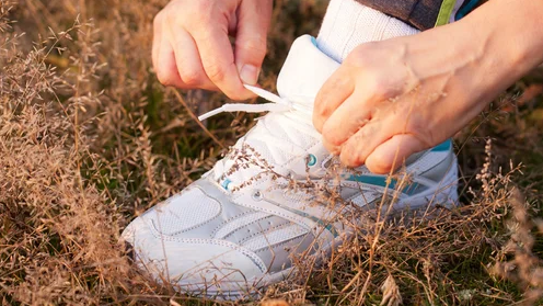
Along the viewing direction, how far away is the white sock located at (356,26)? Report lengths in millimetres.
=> about 717mm
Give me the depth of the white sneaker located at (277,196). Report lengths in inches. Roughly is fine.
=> about 28in
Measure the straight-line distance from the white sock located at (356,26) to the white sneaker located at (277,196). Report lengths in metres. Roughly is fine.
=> about 0.14m
